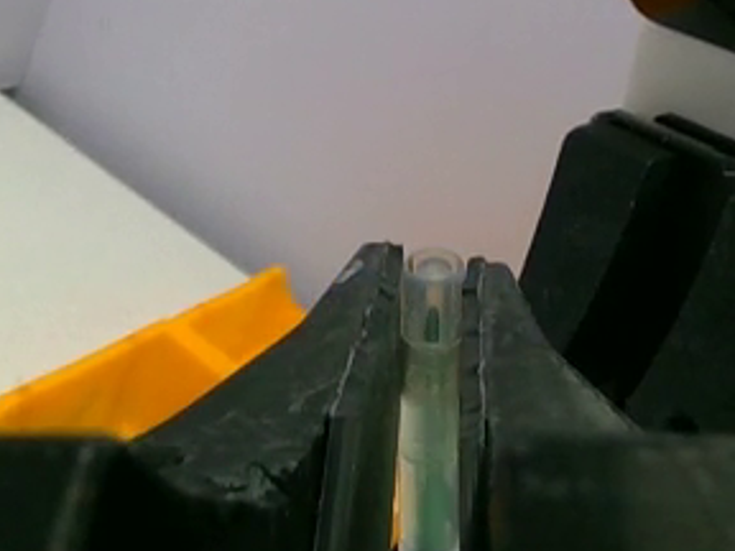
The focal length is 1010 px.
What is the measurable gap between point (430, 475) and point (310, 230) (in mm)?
782

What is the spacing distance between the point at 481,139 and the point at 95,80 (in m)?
0.396

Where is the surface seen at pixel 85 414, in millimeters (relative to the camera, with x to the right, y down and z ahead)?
(-166, 81, 627)

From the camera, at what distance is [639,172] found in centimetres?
17.9

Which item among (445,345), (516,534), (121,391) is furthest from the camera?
(121,391)

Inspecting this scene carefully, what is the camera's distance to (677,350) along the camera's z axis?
0.567ft

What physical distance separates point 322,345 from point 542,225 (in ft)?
0.310

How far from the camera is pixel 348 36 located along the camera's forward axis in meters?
0.856

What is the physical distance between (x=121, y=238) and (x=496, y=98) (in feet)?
1.105

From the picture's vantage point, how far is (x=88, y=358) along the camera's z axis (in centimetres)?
60.4

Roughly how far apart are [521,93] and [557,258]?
2.092 feet

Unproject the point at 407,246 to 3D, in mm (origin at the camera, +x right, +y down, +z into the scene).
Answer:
(36, -27, 885)

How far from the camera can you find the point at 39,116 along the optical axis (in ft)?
3.369

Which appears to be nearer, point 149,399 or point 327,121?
point 149,399

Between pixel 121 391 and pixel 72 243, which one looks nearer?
pixel 121 391

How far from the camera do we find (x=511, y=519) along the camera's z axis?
40 mm

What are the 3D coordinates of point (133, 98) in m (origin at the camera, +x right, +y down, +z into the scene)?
(-0.220, -0.170, 0.969)

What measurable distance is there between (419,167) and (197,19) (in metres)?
0.251

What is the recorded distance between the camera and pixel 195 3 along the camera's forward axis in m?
0.914

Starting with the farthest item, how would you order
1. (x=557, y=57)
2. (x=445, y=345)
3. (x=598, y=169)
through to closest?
(x=557, y=57)
(x=598, y=169)
(x=445, y=345)

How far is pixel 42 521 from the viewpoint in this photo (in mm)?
40

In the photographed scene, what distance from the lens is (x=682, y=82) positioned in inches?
7.41

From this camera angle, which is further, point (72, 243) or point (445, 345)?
point (72, 243)
